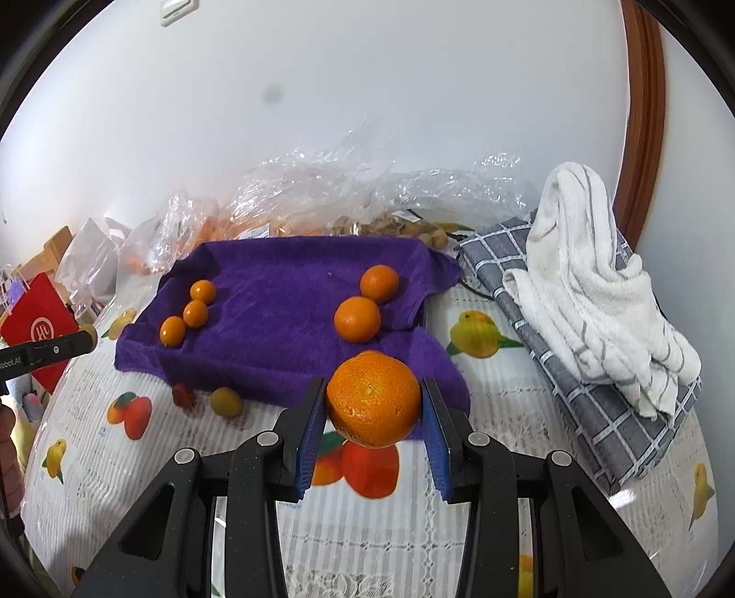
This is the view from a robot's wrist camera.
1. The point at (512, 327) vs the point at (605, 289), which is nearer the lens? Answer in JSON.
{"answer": "point at (605, 289)"}
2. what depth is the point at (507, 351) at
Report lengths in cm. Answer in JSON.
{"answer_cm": 24.8}
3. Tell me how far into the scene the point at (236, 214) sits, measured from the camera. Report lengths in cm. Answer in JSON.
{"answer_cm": 36.8}
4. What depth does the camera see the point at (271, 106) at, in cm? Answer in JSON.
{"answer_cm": 33.3}
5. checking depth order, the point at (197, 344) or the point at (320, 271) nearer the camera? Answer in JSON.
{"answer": "point at (197, 344)"}
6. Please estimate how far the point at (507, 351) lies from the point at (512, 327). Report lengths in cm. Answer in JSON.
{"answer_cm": 3.5}
